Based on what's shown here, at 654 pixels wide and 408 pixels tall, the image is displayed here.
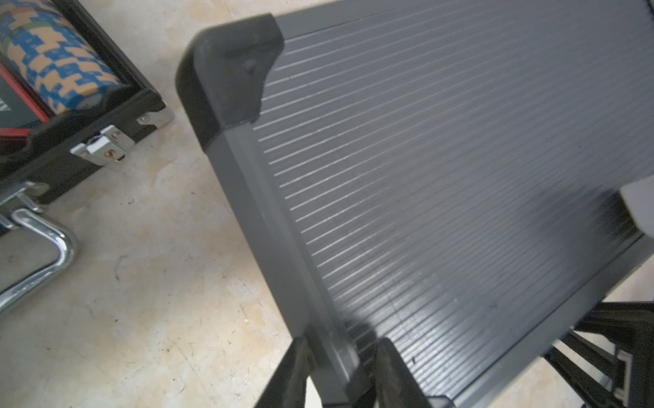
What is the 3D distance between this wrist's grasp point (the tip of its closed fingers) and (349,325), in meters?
0.017

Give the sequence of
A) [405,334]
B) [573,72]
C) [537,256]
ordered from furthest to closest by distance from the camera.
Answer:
[573,72] > [537,256] > [405,334]

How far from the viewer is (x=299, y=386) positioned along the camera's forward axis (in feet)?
0.243

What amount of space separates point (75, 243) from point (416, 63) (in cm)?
22.8

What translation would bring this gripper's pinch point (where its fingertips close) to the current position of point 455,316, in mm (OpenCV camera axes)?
(54, -7, 4)

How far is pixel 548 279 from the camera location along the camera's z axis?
0.115 metres

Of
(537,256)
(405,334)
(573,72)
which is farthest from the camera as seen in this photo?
(573,72)

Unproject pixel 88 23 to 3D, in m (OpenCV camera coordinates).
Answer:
(-0.140, -0.101, 0.132)

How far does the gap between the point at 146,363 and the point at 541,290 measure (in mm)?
236

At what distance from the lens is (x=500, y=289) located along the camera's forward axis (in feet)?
0.352

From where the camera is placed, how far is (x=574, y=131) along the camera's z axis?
13.2cm

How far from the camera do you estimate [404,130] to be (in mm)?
107

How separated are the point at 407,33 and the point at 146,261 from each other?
0.675ft

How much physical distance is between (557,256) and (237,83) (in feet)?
0.563

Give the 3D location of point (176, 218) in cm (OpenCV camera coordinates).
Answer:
(-11.0, 0.7, 16.3)

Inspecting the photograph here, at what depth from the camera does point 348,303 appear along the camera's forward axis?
0.282 feet

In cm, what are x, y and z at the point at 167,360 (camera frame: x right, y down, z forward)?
(-11.0, 9.5, 15.3)

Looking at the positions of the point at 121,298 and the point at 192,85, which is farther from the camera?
the point at 121,298

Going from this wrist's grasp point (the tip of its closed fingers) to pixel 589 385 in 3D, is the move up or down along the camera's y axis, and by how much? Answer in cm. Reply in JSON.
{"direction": "down", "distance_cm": 4.5}

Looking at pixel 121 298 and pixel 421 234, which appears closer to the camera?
pixel 421 234

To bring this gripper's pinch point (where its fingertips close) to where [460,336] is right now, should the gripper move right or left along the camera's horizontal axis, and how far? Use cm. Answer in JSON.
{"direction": "right", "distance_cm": 5.5}

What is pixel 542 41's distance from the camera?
137 mm

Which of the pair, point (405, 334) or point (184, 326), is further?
point (184, 326)

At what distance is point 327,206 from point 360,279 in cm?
3.0

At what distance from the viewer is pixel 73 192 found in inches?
5.95

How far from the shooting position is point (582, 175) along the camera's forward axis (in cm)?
13.0
